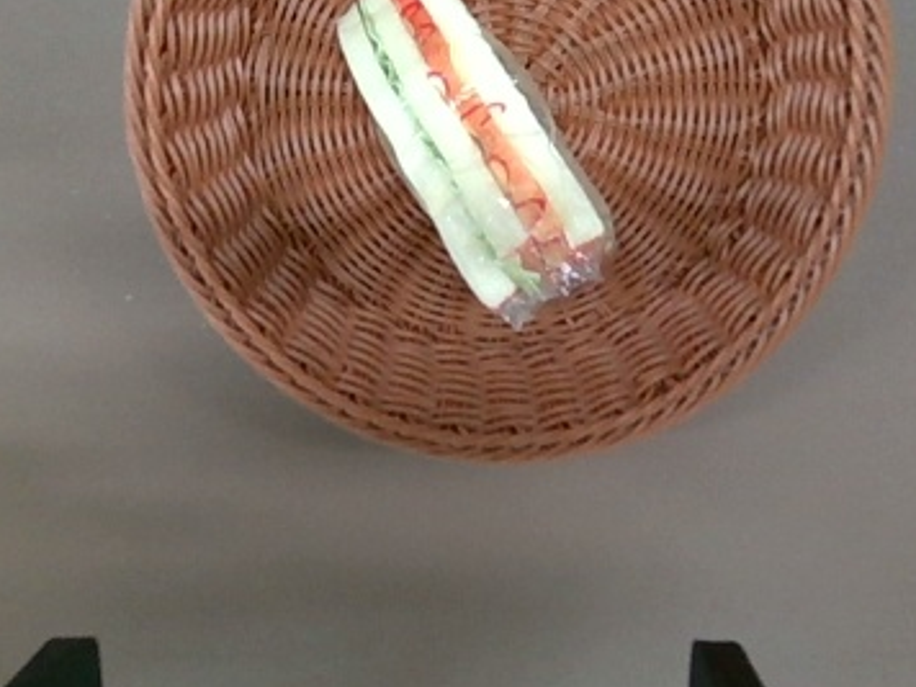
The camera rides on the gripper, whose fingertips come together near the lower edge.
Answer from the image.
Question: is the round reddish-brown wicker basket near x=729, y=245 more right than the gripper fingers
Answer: Yes.

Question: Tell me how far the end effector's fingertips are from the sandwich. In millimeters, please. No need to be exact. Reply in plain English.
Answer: I estimate 219 millimeters.

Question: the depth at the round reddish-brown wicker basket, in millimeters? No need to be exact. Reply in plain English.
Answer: It's 435 millimeters away.

